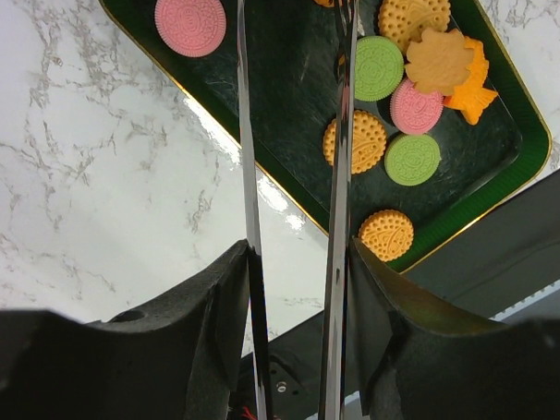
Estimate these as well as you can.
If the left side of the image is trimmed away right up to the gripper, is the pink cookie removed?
yes
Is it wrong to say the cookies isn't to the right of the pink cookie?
yes
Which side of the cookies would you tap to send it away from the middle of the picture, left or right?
left
